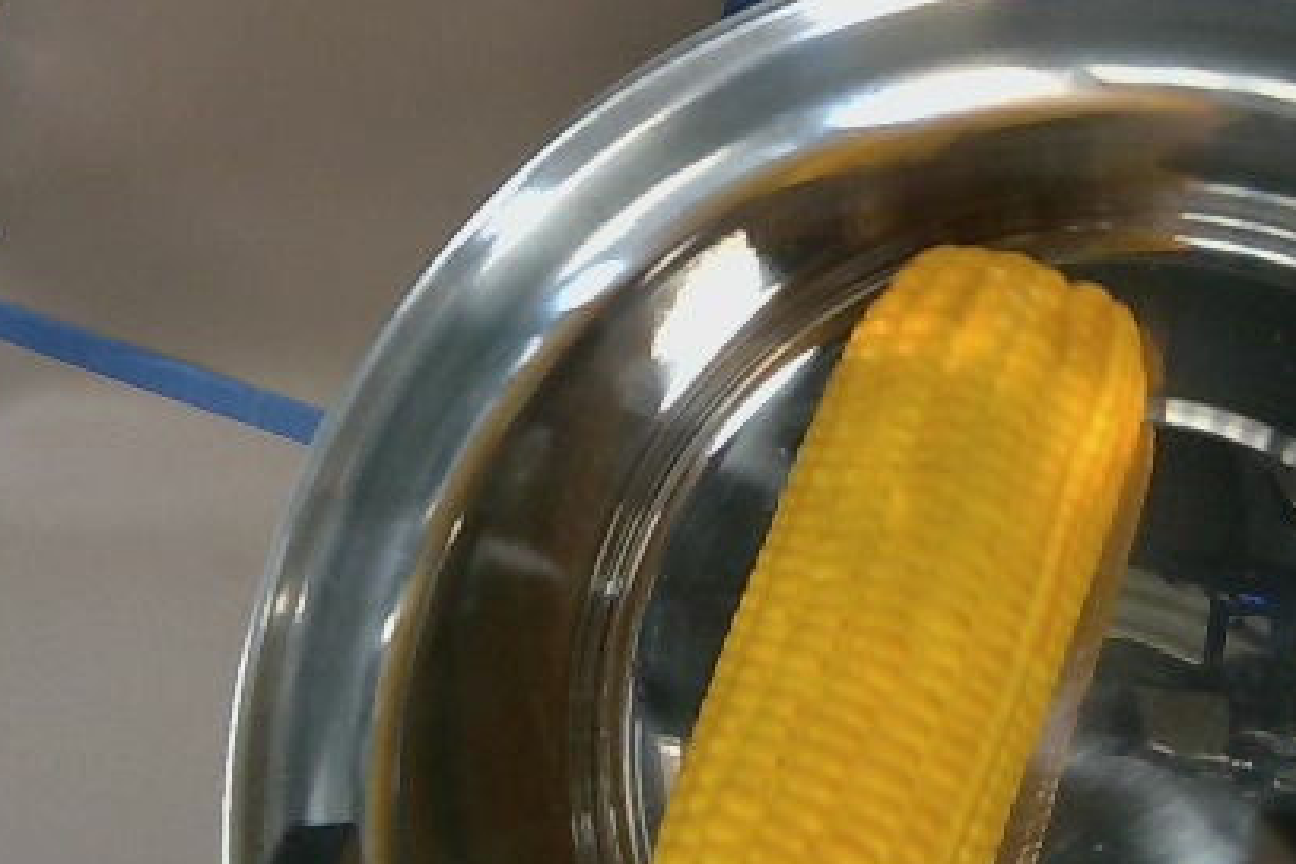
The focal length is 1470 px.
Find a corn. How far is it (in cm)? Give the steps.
Location: (957, 497)
Edge pixels: (730, 638), (1031, 757)
Apparent size = √((1031 − 730)² + (757 − 638)²) = 324 px
Real size ≈ 5.0 cm
Depth = focal length × real size / apparent size = 1470 × 5.0 / 324 = 22.7 cm
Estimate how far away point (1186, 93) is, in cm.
19.8
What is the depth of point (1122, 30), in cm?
19.6
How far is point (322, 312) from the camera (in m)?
0.384
